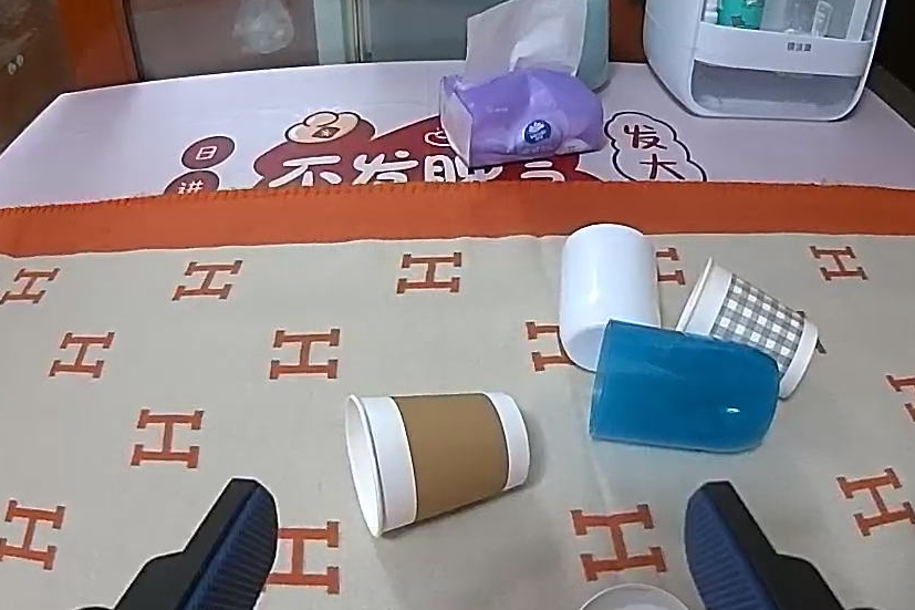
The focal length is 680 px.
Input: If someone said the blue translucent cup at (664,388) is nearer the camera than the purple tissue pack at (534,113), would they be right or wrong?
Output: right
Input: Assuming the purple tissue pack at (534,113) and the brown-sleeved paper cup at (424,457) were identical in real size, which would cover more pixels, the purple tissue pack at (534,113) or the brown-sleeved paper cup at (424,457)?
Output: the brown-sleeved paper cup
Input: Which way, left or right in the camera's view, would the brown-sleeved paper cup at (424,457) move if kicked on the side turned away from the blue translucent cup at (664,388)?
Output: right
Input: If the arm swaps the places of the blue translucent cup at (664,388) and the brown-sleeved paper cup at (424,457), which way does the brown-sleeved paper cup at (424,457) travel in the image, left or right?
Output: right
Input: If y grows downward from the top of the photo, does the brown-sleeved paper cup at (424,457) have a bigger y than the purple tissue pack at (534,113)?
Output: yes
